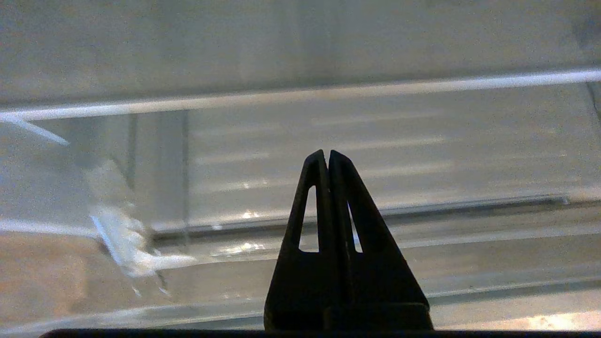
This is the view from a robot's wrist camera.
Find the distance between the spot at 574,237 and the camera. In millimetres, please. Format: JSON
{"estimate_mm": 284}
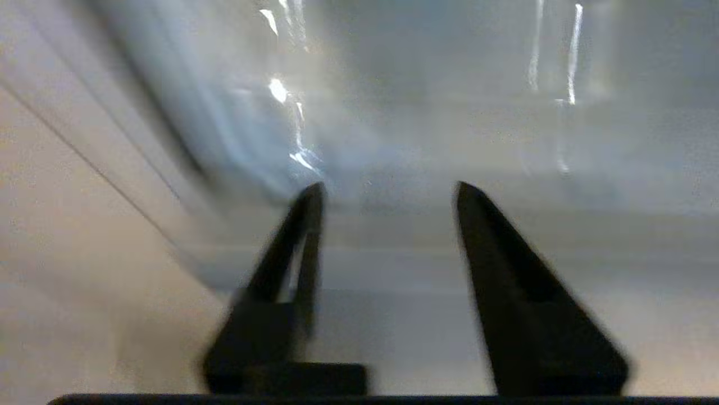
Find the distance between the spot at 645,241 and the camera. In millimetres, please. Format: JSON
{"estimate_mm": 240}
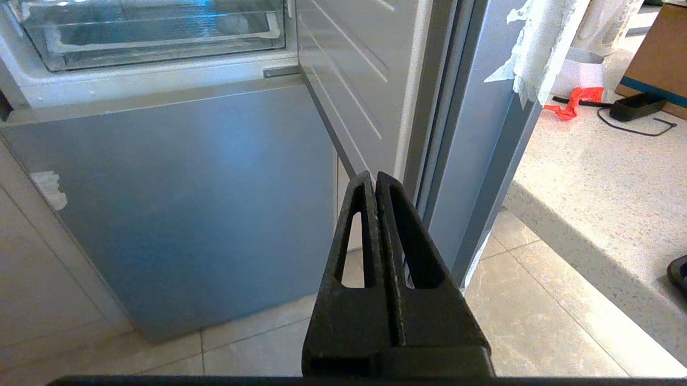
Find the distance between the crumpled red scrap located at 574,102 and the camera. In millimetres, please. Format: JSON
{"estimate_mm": 503}
